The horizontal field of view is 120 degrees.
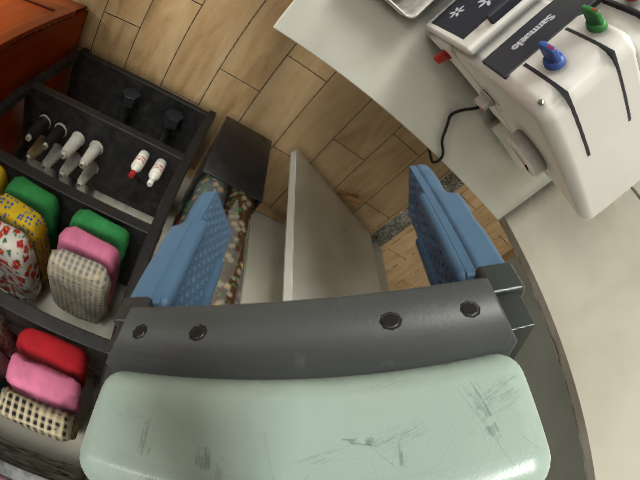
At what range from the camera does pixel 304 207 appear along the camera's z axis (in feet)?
3.940

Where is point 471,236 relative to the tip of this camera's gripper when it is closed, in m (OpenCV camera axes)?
(0.052, 0.018, -0.061)

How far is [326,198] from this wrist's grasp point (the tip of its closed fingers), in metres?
1.318

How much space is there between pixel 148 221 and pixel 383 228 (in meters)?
1.302

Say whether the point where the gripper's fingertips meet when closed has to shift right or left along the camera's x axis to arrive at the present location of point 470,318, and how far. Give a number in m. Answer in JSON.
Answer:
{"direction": "right", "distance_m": 0.034}

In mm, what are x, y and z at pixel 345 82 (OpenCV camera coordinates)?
(106, -652, 1152)

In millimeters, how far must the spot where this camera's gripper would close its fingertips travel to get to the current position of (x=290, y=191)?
1071

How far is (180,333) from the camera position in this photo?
0.065 metres

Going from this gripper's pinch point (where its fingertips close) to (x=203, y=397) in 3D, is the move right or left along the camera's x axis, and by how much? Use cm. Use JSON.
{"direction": "left", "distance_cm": 1.9}

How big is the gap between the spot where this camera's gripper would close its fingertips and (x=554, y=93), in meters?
0.202

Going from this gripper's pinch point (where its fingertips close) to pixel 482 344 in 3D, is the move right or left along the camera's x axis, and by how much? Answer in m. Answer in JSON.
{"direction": "right", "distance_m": 0.035}

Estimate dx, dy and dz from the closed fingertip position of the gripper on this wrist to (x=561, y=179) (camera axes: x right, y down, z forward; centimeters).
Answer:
(25.3, -4.3, 9.2)

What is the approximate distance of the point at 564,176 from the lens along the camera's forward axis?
0.742 feet

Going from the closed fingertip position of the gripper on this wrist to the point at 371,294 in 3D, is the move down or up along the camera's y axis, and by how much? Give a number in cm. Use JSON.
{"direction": "down", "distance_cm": 3.2}

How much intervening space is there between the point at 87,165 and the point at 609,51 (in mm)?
1215

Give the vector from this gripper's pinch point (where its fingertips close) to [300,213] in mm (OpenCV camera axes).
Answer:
(-70, -80, 996)

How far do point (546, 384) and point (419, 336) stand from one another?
2196 millimetres

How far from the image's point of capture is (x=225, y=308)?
0.070 metres

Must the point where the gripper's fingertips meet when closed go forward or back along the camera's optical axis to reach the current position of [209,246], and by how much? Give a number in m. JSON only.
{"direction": "back", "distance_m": 0.019}

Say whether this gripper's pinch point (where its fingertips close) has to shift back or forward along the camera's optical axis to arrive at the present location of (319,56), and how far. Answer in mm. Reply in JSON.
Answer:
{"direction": "forward", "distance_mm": 242}
